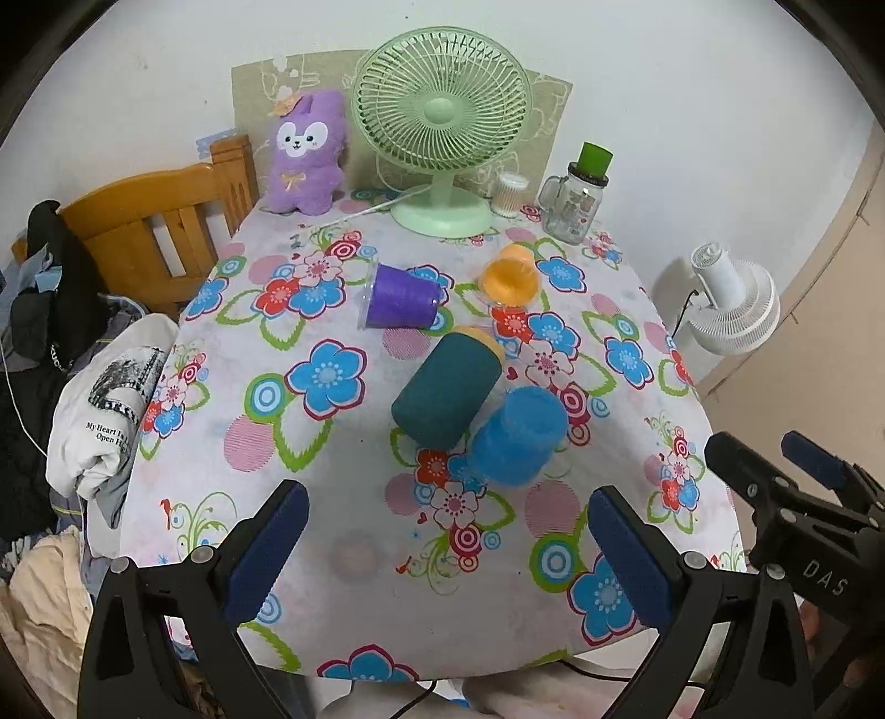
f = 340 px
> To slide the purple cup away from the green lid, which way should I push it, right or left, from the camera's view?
left
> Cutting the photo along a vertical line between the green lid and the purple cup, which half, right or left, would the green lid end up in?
right
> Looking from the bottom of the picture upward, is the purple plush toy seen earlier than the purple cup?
no
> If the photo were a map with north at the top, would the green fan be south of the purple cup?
no
